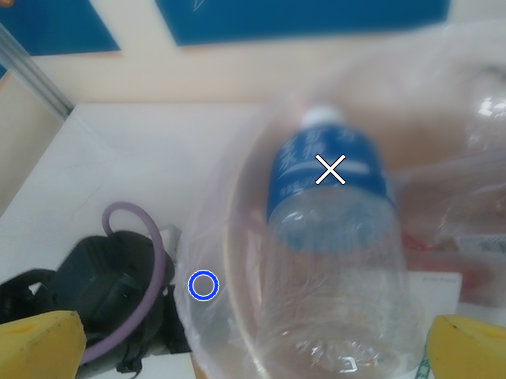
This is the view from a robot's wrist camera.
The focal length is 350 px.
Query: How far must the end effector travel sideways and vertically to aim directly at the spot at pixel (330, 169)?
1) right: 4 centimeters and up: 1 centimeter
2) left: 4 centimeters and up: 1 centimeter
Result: 1
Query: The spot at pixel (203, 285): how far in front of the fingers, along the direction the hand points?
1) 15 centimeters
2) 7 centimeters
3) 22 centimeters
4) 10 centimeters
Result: 2
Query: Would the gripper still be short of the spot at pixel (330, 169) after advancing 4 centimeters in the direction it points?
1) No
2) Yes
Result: 2
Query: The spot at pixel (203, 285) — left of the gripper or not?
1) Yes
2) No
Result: 1
